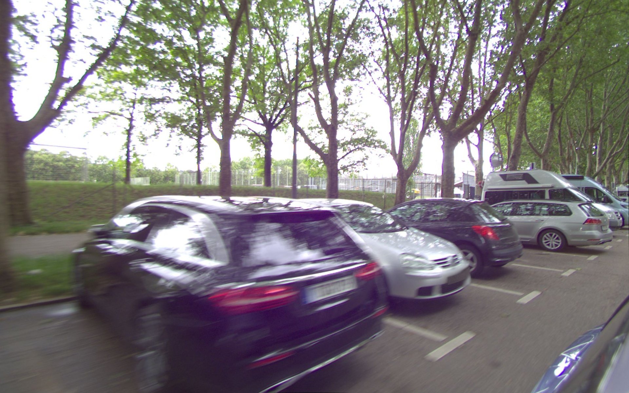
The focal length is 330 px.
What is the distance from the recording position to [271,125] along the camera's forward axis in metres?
30.8

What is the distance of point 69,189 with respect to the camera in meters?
15.2

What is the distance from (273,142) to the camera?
3120 cm

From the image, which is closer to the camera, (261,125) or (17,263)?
(17,263)

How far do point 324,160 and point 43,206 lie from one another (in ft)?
43.1

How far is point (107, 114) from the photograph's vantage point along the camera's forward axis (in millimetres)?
24093

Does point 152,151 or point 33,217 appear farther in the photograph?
point 152,151

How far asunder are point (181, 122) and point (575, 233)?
20.2m

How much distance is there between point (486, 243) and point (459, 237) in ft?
1.59

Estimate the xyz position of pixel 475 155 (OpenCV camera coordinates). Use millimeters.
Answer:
(16840, -3655, 33052)

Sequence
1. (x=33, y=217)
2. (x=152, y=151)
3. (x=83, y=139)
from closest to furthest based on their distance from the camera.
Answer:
1. (x=33, y=217)
2. (x=83, y=139)
3. (x=152, y=151)

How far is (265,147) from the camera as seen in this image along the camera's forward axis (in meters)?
30.5

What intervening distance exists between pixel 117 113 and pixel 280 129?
47.3 ft

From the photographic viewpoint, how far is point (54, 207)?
13.1 meters

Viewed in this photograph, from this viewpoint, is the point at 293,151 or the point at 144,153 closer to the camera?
the point at 293,151

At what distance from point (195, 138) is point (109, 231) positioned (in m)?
20.4

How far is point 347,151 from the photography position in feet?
113

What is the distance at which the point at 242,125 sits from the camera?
32.4 metres

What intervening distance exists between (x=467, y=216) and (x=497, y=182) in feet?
34.1

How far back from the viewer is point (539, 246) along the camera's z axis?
9785 millimetres

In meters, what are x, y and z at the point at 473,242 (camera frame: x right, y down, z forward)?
(3.21, 0.94, 6.40)

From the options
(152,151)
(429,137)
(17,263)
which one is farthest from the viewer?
(429,137)

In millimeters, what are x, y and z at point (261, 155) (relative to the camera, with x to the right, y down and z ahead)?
(-4462, -3266, 29919)
